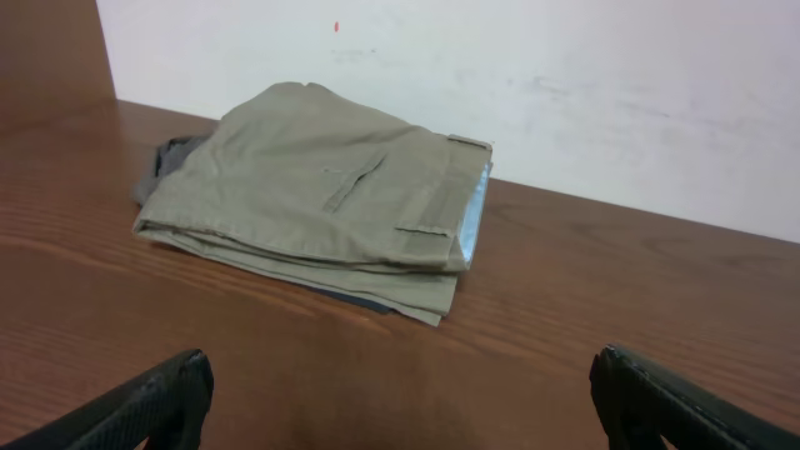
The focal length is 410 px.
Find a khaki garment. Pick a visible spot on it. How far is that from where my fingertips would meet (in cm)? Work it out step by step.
Where the fingertips would meet: pixel (398, 369), depth ≈ 9.5 cm
Khaki garment: pixel (318, 195), depth ≈ 36.9 cm
Ahead = object depth - fingertip depth = 36.9 - 9.5 = 27.4 cm
Right of the fingertips ≈ -7.6 cm
Down from the fingertips ≈ -6.1 cm
Straight-line distance = sqrt(ahead^2 + right^2 + down^2) = sqrt(27.4^2 + (-7.6)^2 + (-6.1)^2) = 29.1 cm
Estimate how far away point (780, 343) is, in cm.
39.1
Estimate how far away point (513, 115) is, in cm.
55.5
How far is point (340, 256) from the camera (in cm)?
32.4
